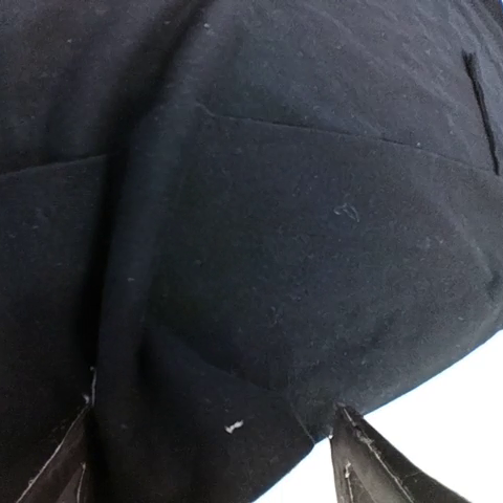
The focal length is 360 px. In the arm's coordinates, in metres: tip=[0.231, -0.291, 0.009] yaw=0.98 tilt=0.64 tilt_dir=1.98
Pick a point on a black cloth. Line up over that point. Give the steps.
Black cloth: pixel (262, 210)
Where the gripper would land: (210, 422)
Error right in the picture ~ 0.024 m
Error up in the picture ~ 0.067 m
Picture right, in the arm's axes = (cos(yaw), sin(yaw)) = (cos(0.98), sin(0.98)) = (0.557, 0.830)
Picture up, in the arm's axes = (-sin(yaw), cos(yaw)) = (-0.830, 0.557)
Move = error right * picture right + error up * picture up = 0.024 * (0.557, 0.830) + 0.067 * (-0.830, 0.557) = (-0.042, 0.057) m
New position = tip + move = (0.231, -0.291) + (-0.042, 0.057) = (0.189, -0.234) m
Length of the move = sqrt((-0.042)**2 + 0.057**2) = 0.071 m
Lined up before moving (within 0.02 m)? 0.071 >= 0.02, so no
